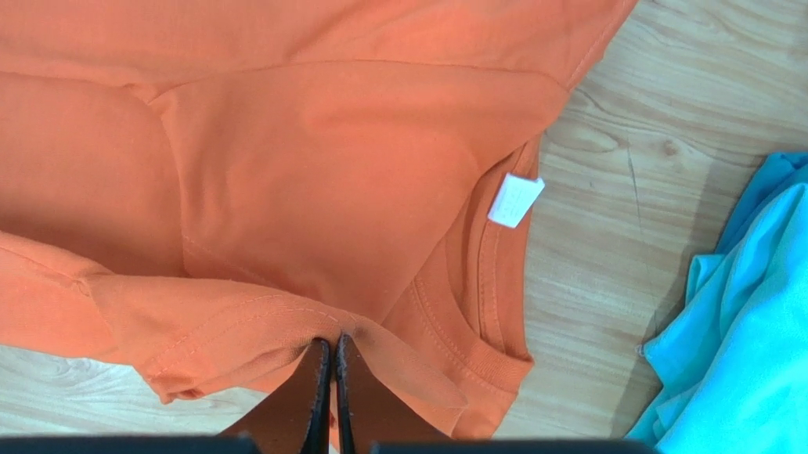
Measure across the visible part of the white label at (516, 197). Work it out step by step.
True size ≈ 2.5 cm
Endpoints: (503, 225), (525, 179)
Size in the image = sqrt((525 - 503)^2 + (225 - 179)^2) = 51 px
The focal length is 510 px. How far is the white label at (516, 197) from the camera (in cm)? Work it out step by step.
Depth = focal length * true size / size in the image = 510 * 2.5 / 51 = 25.0 cm
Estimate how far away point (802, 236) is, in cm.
23.8
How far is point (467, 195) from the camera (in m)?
0.273
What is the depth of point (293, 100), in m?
0.260
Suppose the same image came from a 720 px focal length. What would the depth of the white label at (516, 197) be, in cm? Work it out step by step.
Depth = focal length * true size / size in the image = 720 * 2.5 / 51 = 35.3 cm
